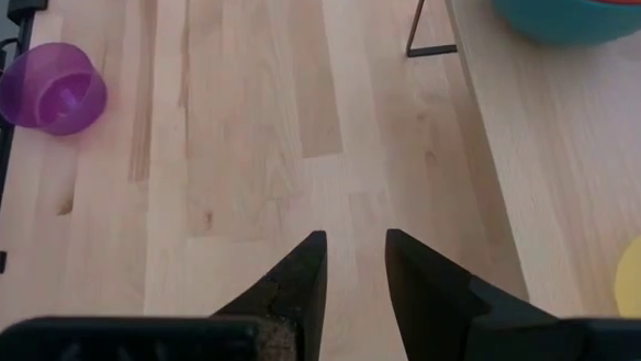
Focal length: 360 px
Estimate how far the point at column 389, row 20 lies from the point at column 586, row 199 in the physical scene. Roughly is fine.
The straight-line distance between the point at column 586, row 199 and the point at column 389, row 20 is 339 mm.
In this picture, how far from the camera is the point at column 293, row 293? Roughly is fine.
The distance from the camera to the point at column 293, row 293 is 66 mm.
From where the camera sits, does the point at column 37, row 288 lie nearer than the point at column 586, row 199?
no
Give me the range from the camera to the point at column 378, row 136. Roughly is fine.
The camera is separated from the point at column 378, row 136 by 424 mm.
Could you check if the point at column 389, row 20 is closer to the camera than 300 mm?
no
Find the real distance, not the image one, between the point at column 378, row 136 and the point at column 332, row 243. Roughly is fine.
The distance of the point at column 378, row 136 from the point at column 332, row 243 is about 138 mm.
